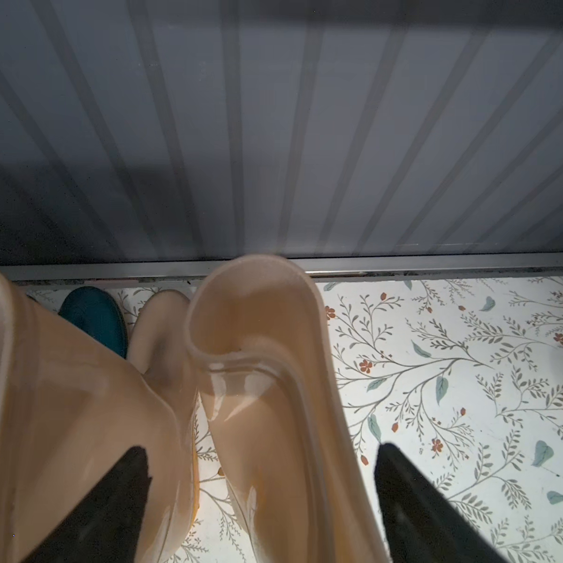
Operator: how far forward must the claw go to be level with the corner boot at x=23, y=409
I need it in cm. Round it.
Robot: Approx. 2 centimetres
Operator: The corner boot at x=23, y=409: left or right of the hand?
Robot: Left
